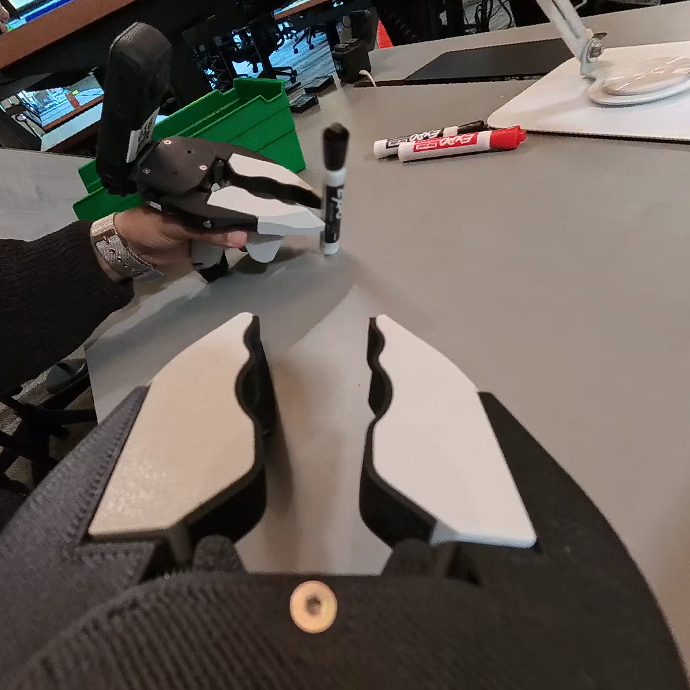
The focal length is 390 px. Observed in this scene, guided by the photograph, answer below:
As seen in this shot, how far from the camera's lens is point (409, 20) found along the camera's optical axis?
211.8 cm

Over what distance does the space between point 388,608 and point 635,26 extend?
0.660 meters

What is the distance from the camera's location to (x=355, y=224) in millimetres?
375

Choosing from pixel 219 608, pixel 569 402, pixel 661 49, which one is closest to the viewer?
pixel 219 608

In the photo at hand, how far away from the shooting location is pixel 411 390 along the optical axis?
0.096 meters

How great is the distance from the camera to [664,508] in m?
0.159

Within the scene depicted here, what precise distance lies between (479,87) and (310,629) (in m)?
0.602

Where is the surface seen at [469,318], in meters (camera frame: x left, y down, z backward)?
(-0.077, -0.017, -0.252)

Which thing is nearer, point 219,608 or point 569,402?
point 219,608

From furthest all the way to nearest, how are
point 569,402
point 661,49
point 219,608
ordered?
1. point 661,49
2. point 569,402
3. point 219,608

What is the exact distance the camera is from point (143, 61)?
0.219 meters

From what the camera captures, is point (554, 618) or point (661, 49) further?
point (661, 49)

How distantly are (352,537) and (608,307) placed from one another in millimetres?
186

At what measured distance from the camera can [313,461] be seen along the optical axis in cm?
21.8

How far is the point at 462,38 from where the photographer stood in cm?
66.8

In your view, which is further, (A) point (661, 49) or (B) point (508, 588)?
(A) point (661, 49)

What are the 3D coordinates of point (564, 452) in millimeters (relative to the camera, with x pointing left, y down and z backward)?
(-97, 48, -183)

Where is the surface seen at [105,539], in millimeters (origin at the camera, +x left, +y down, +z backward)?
(39, 31, -59)

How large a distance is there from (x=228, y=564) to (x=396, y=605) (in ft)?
0.082

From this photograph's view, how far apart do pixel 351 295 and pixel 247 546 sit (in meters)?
0.188

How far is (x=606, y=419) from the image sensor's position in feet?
0.614

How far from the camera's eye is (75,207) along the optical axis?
0.394 meters

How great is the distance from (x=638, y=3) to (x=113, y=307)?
3.243 metres
